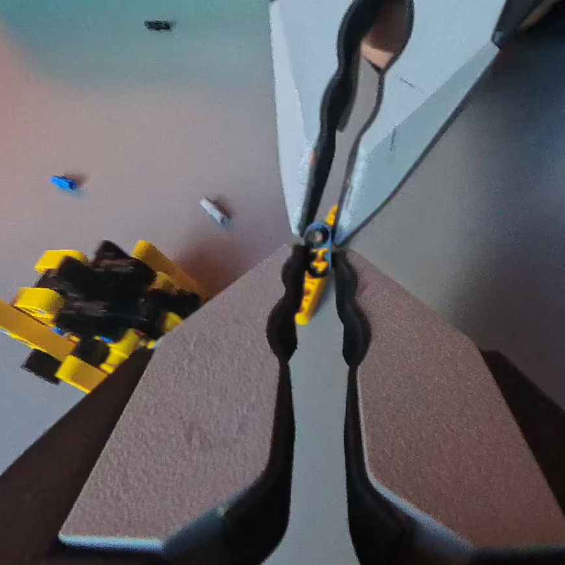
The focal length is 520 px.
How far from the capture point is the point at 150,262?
0.203 metres

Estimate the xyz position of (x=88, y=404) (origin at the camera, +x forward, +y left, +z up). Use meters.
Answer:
(0.086, 0.031, -0.020)

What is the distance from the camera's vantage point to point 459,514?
6.5 centimetres

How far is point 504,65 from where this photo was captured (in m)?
0.258

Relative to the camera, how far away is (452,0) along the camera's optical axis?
13.4cm

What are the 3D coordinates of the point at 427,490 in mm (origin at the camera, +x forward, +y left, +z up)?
(68, -20, -28)

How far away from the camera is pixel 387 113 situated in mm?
134

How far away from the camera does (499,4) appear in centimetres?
13.1

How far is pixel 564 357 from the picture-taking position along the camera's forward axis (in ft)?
0.578

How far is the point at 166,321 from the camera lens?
0.181 metres

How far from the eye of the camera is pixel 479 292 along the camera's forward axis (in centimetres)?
19.7

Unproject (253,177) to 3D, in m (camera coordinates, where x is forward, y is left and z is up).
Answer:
(0.260, 0.013, 0.050)
